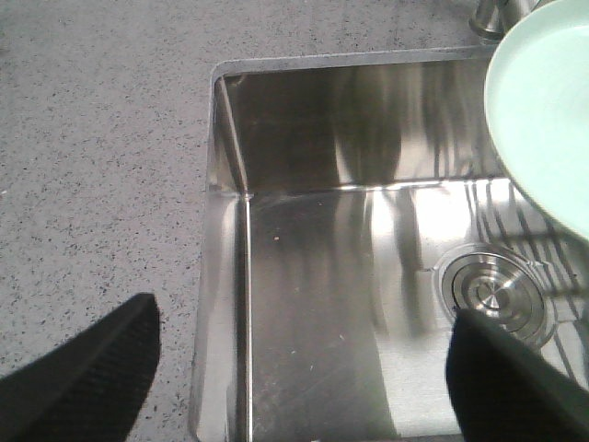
I'd like the distance from the camera to the surface at (355, 87). Measure in cm. Format: JSON
Answer: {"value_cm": 45.8}
I'd like the distance from the camera to the surface at (512, 70). Measure in cm. Format: JSON
Answer: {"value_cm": 31.3}
I'd like the distance from the camera to the surface at (74, 331). Measure in cm. Format: JSON
Answer: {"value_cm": 28.6}
I'd like the distance from the camera to the surface at (49, 77). Measure in cm. Format: JSON
Answer: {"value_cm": 43.5}
I'd like the distance from the camera to the surface at (218, 392). Measure in cm. Format: JSON
Answer: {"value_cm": 28.9}
I'd like the distance from the camera to the surface at (265, 135). Measure in cm. Format: JSON
Answer: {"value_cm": 51.6}
